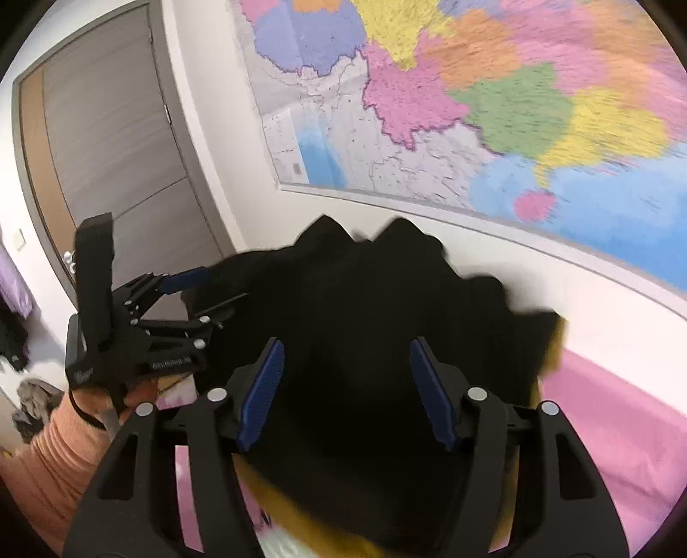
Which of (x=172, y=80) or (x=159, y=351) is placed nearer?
(x=159, y=351)

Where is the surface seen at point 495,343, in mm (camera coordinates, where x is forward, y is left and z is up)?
(161, -106, -49)

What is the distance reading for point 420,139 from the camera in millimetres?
223

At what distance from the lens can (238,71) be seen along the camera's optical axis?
42.2 centimetres

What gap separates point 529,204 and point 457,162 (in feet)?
0.243

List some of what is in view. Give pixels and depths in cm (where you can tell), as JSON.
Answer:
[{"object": "orange sleeve", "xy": [47, 451]}, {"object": "pink bedding", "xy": [623, 429]}, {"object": "mustard-yellow cloth", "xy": [554, 344], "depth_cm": 15.9}, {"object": "grey door", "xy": [107, 150]}]

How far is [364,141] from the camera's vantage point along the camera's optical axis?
0.282 meters

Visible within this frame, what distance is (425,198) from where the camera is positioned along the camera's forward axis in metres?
0.260

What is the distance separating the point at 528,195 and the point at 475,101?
8.5 centimetres

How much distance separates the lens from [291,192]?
51.2cm

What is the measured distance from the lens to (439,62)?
155mm

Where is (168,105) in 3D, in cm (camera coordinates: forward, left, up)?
(82.7, 82.8, 79.0)

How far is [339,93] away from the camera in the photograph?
0.872ft

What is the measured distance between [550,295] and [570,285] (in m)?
0.024

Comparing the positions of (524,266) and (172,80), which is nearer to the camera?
(524,266)

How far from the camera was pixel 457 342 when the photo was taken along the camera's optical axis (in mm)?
167

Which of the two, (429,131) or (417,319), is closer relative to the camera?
(417,319)

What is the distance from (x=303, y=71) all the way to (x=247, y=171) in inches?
18.08
